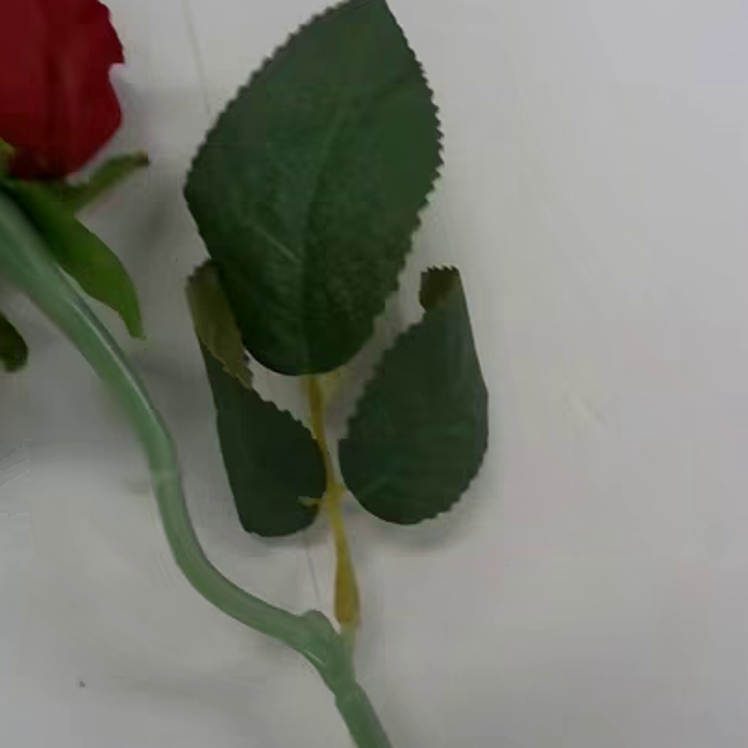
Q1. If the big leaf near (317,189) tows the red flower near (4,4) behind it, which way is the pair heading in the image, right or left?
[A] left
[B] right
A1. [B]

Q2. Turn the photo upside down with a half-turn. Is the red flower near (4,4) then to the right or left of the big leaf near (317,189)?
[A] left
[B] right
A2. [B]

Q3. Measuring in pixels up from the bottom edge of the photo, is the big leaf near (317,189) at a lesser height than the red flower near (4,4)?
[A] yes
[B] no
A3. [A]

